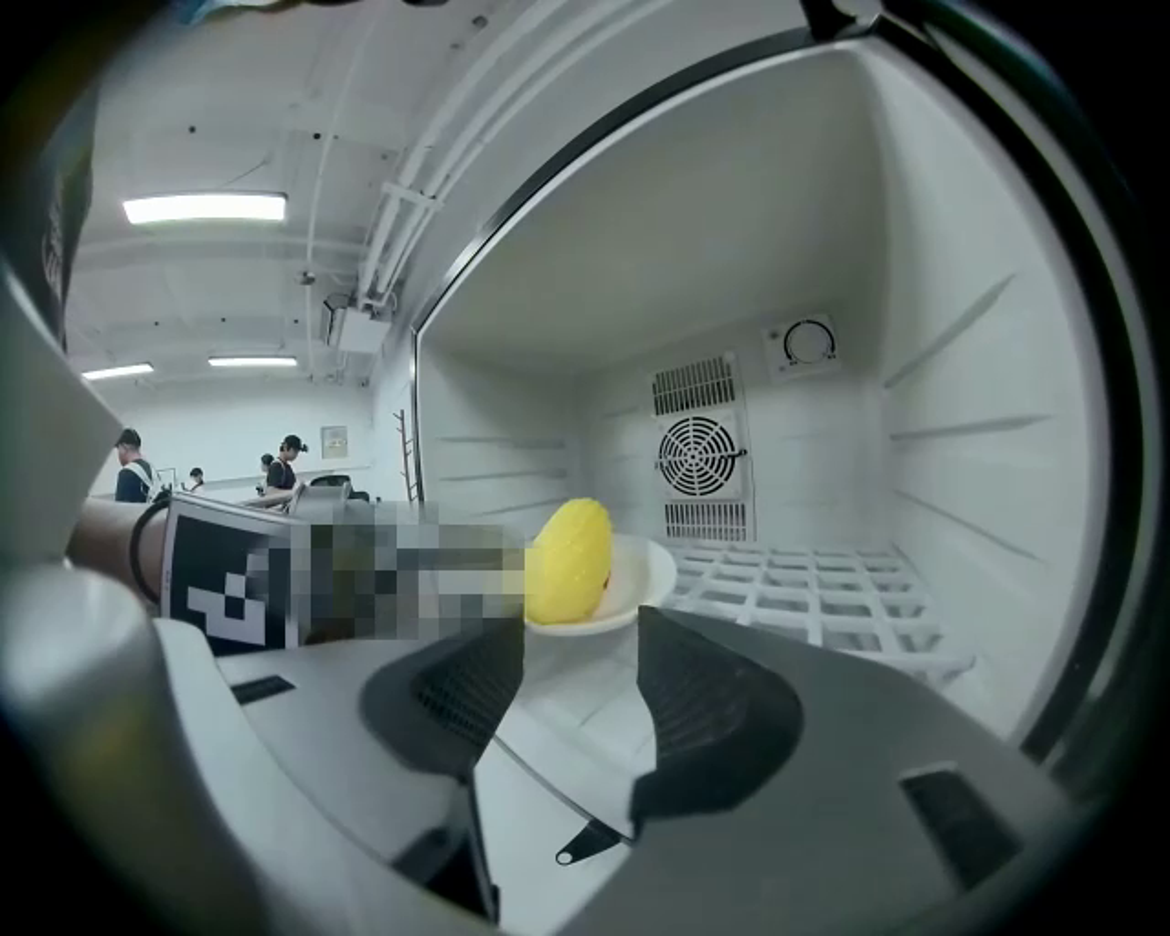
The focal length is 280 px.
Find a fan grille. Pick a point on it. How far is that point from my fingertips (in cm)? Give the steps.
Where the fingertips would meet: pixel (558, 601), depth ≈ 10.7 cm
Fan grille: pixel (697, 454), depth ≈ 26.2 cm
Ahead = object depth − fingertip depth = 26.2 − 10.7 = 15.5 cm
Right of the fingertips ≈ 12.8 cm
Down from the fingertips ≈ -7.0 cm
Distance = √(ahead² + right² + down²) = √(15.5² + 12.8² + (-7.0)²) = 21.3 cm
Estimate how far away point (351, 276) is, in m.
1.935
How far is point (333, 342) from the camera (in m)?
2.578
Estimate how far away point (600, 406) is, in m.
0.354
